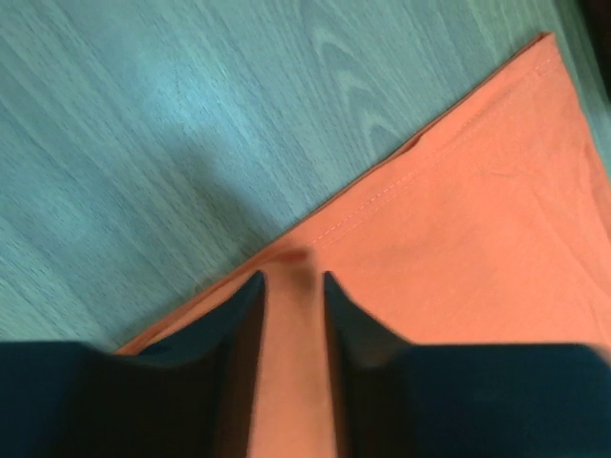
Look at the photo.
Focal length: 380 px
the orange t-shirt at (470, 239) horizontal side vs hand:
right
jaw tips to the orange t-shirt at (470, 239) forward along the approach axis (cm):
5.6
